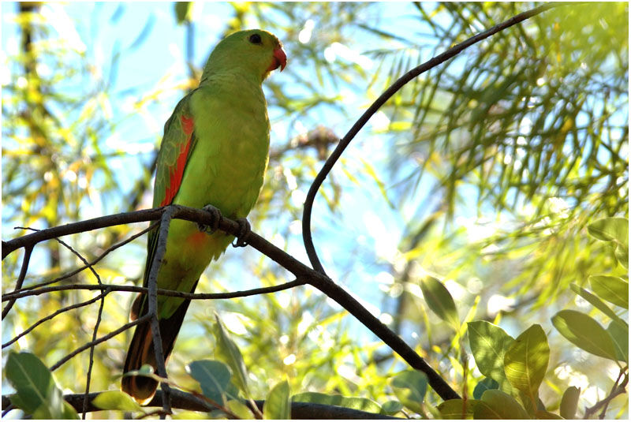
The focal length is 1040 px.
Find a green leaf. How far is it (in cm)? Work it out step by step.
Location: (338, 401)
Opposite edges: (292, 396), (380, 407)
Apparent size = √((380 − 292)² + (407 − 396)²) = 89 px
True size ≈ 5.9 cm
Distance = focal length × true size ÷ apparent size = 1040 × 5.9 ÷ 89 = 68.9 cm
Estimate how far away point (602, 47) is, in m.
0.889
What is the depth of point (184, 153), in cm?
98.7
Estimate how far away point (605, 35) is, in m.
0.886
